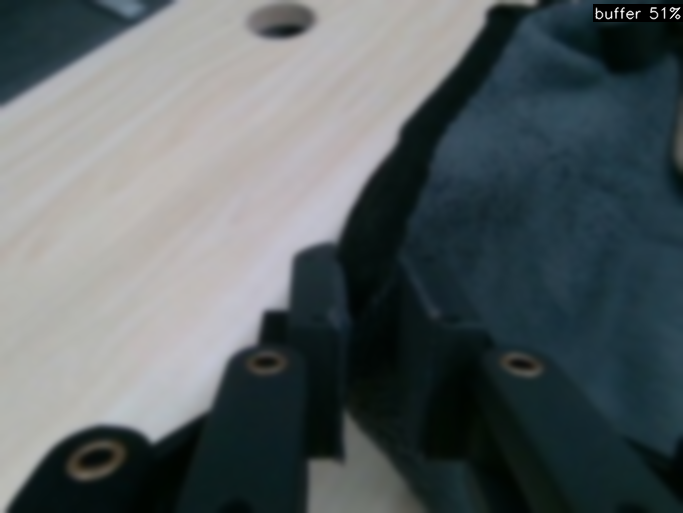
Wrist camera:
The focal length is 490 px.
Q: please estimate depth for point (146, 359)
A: Approximately 200 millimetres.
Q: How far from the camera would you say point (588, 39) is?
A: Approximately 197 millimetres.
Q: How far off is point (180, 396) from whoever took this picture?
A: Approximately 191 millimetres.
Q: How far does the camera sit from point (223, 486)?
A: Approximately 49 millimetres.
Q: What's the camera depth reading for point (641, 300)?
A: Approximately 214 millimetres.
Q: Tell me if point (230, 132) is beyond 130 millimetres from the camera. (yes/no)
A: Yes.
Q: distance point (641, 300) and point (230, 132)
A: Approximately 221 millimetres.
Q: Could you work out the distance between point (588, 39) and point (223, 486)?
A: Approximately 214 millimetres.
